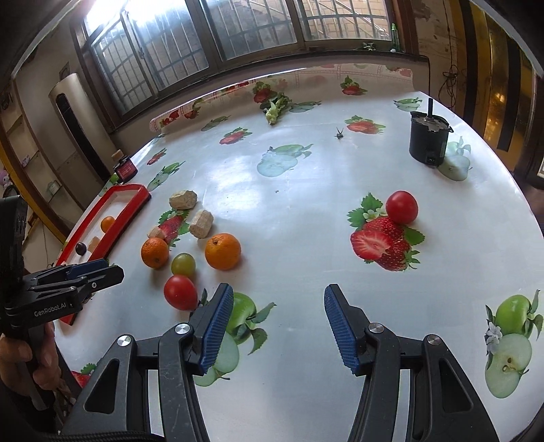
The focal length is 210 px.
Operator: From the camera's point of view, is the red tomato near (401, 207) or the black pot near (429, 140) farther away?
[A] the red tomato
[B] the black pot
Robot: [B] the black pot
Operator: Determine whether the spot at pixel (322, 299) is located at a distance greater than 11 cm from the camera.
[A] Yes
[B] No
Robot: [A] Yes
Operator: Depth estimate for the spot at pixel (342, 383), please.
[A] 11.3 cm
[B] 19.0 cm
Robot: [A] 11.3 cm
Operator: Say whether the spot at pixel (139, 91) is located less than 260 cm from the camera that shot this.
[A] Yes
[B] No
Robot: [A] Yes
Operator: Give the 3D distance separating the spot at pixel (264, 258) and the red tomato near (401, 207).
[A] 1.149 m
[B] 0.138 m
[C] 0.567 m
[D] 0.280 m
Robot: [B] 0.138 m
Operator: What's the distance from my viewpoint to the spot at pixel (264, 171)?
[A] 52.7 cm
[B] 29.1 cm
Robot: [B] 29.1 cm
